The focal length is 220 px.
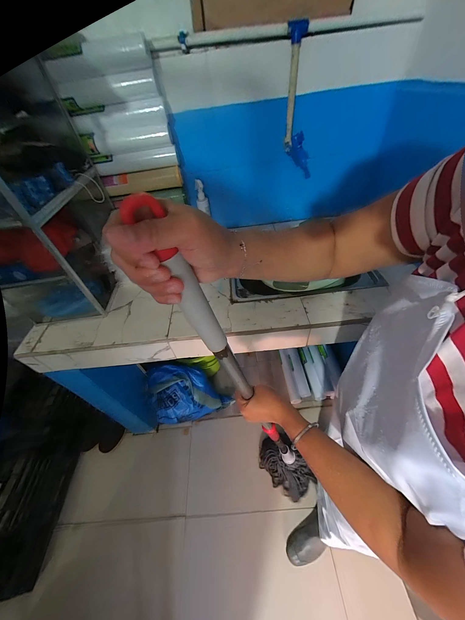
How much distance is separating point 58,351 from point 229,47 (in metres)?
0.963

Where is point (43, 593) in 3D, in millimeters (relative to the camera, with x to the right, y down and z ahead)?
(-711, 1068, 838)

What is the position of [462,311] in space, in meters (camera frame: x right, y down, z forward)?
(0.192, 0.001, 0.185)

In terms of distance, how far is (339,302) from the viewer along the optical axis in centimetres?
65.0

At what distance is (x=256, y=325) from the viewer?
62.7cm

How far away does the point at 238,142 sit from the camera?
2.488 ft

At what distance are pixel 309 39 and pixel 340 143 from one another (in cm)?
30.4

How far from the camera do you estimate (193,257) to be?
0.176 m

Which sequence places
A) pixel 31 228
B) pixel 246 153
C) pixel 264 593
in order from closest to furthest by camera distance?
1. pixel 31 228
2. pixel 246 153
3. pixel 264 593

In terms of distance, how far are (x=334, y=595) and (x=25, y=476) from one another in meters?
1.460

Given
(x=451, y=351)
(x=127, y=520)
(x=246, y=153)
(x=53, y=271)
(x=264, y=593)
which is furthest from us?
(x=127, y=520)

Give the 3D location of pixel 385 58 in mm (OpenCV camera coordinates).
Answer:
(470, -775, 685)

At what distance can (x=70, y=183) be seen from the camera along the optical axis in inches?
24.67

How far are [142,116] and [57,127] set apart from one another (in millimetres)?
241

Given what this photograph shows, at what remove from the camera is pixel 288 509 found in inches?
38.36

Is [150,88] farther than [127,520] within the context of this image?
No

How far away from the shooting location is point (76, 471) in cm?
114.6

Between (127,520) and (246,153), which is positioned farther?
(127,520)

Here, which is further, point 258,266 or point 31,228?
point 31,228

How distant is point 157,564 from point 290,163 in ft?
5.448

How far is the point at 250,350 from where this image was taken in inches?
26.77

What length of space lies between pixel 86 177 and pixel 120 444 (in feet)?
4.116

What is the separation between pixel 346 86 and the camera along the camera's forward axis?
72.7 cm
